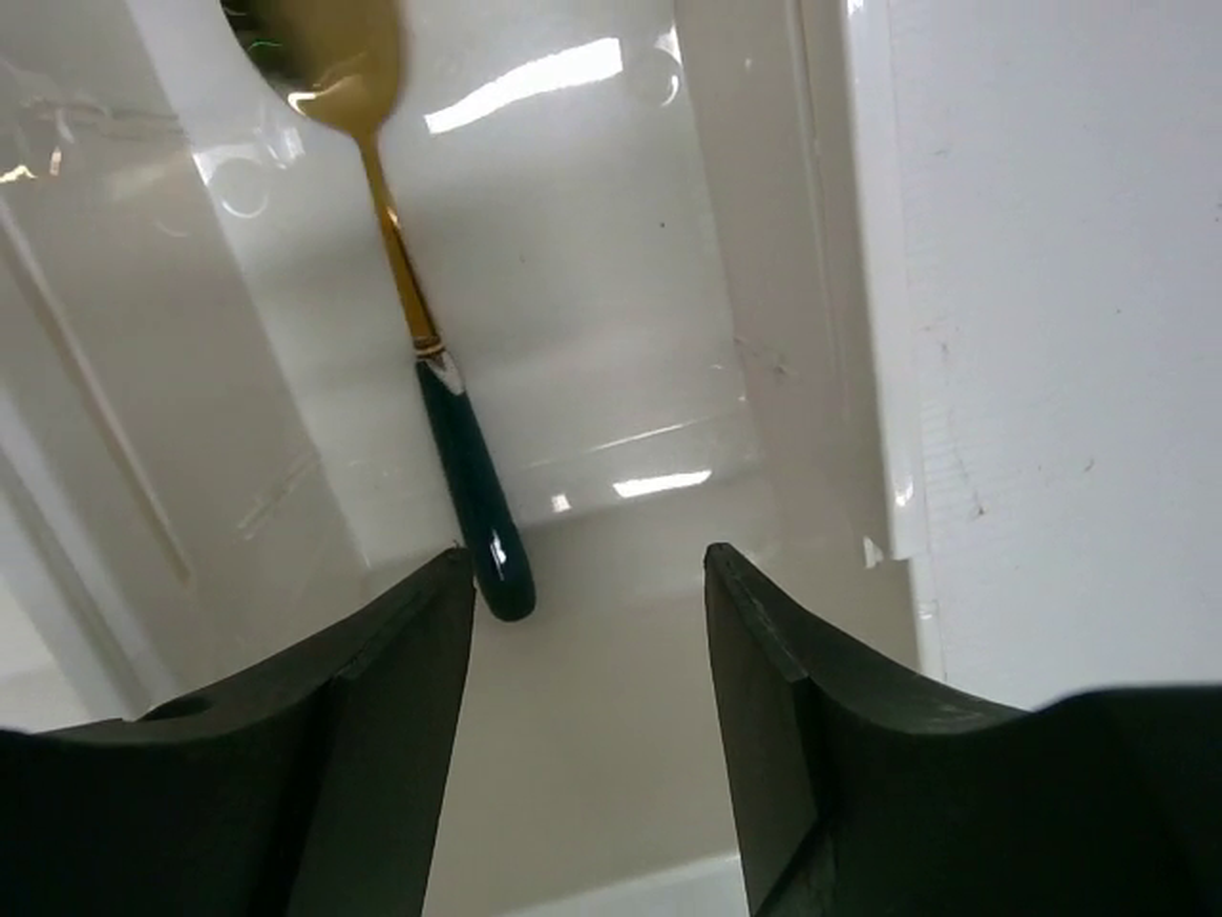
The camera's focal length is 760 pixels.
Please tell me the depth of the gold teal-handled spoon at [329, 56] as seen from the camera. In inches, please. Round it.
6 in.
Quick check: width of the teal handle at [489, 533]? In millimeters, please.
13 mm.
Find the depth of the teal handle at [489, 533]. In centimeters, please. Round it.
21 cm.
